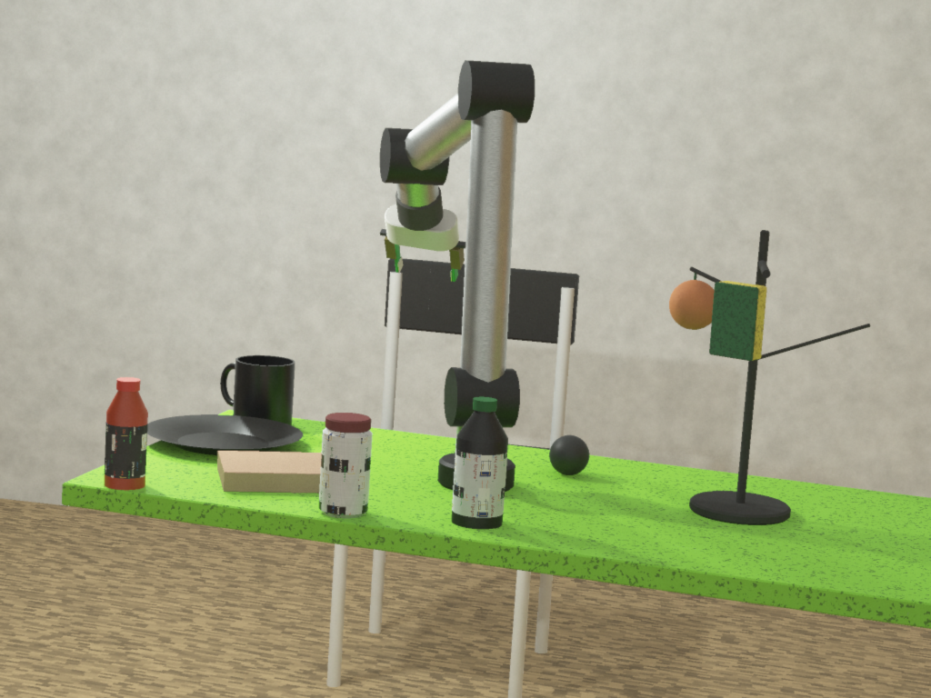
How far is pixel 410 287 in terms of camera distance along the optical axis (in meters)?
4.339

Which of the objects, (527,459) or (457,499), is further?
(527,459)

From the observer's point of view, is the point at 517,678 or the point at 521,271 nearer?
the point at 517,678

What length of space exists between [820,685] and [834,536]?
185.6 centimetres

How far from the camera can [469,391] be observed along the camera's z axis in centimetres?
262.8

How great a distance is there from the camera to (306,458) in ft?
8.752

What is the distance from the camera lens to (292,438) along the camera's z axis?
2832 millimetres

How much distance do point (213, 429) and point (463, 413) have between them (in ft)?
1.492

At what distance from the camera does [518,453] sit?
290.8 cm

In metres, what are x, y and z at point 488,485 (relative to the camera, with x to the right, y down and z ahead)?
(0.029, 0.170, 2.456)

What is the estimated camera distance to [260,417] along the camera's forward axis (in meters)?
2.938

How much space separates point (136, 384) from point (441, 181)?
0.570 meters

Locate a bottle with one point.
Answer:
[125,437]

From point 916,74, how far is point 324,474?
2781mm

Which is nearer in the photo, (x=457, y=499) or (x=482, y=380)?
(x=457, y=499)

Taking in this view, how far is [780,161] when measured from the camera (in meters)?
4.895

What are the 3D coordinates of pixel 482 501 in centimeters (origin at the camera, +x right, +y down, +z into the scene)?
(2.1, 18.9, 245.8)

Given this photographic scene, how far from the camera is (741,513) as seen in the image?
2.573m
